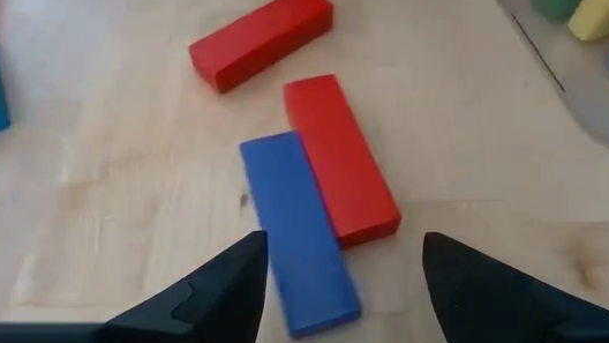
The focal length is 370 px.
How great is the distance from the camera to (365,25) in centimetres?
21.1

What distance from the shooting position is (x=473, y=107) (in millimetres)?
177

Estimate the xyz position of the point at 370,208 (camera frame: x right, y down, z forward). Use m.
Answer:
(0.024, 0.013, 0.134)

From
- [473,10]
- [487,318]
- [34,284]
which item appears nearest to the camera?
[487,318]

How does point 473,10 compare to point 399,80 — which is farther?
point 473,10

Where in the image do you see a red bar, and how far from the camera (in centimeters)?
(341, 156), 14.6 centimeters

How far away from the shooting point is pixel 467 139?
16.7 cm

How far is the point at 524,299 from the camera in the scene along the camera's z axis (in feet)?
0.211

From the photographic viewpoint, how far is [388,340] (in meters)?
0.123

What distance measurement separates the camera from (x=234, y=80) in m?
0.185

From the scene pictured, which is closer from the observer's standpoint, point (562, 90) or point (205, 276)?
point (205, 276)

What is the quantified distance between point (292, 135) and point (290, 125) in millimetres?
20

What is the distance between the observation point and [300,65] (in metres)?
0.195

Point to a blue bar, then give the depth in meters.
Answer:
[299, 235], 0.131 meters

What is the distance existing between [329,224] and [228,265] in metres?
0.057

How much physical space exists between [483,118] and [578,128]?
4.3 cm

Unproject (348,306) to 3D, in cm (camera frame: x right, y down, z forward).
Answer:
(1.4, 4.3, 11.7)

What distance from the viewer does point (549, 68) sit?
0.190m

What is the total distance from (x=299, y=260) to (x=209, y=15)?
0.525 feet
